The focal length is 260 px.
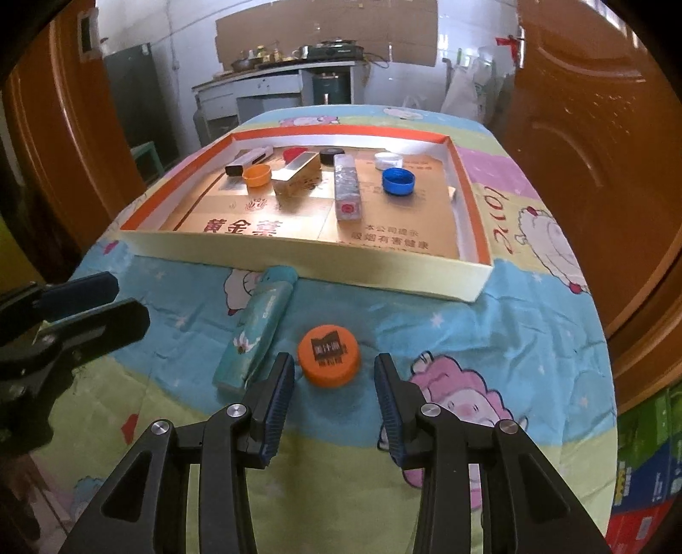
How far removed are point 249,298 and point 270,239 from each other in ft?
0.137

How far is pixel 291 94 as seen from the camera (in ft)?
5.008

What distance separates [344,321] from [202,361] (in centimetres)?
8.6

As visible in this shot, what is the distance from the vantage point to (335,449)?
0.104m

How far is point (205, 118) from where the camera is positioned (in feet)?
5.031

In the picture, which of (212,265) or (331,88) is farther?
(331,88)

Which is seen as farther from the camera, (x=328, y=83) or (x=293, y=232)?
(x=328, y=83)

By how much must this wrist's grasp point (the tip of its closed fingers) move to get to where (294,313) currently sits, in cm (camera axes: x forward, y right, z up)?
(2.2, -2.5, 2.4)

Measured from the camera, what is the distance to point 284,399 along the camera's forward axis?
98 mm

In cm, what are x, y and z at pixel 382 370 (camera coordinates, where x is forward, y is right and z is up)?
(10.4, 1.9, -3.3)

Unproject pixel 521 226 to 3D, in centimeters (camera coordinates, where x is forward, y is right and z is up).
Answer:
(19.8, 17.5, 6.2)

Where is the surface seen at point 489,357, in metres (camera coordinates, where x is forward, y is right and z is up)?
(0.125, 0.085, -0.036)

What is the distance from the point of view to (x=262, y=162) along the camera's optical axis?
291 millimetres

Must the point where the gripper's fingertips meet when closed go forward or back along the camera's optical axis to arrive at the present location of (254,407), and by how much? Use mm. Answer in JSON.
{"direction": "back", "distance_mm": 48}

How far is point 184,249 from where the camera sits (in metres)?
0.176

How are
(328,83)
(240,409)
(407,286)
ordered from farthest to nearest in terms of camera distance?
(328,83) → (407,286) → (240,409)

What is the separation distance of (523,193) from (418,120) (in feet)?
0.921

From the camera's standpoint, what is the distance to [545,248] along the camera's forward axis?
179 mm

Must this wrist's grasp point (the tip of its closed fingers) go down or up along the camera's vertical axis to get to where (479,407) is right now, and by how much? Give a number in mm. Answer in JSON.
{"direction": "down", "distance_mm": 22}

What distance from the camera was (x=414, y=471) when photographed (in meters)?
0.095

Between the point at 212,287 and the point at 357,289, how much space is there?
0.325 ft

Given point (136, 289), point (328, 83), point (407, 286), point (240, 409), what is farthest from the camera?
point (328, 83)

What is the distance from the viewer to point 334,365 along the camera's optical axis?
4.66 inches

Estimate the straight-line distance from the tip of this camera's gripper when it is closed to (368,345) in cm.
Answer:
1.9

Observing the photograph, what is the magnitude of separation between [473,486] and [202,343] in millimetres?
167

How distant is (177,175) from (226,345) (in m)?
0.226

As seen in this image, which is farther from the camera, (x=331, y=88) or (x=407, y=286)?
(x=331, y=88)
